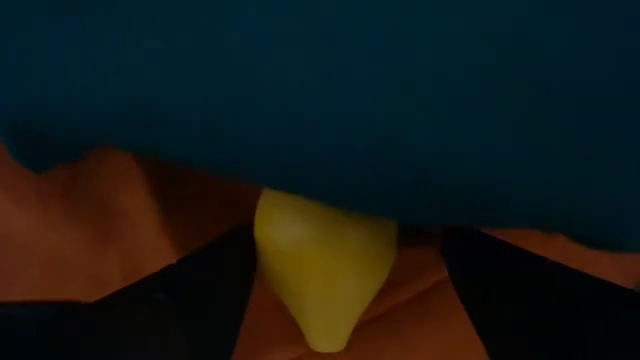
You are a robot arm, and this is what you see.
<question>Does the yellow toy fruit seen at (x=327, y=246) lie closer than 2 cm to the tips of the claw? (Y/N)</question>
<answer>N</answer>
